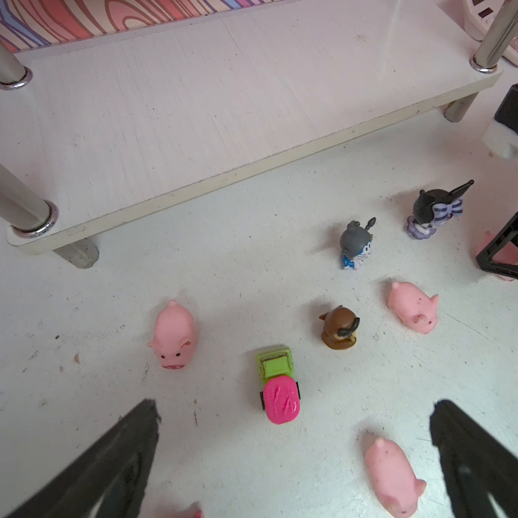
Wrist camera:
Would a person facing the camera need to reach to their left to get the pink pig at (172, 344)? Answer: no
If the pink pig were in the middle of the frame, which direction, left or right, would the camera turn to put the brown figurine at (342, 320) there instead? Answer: right
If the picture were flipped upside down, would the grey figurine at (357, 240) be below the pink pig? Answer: yes
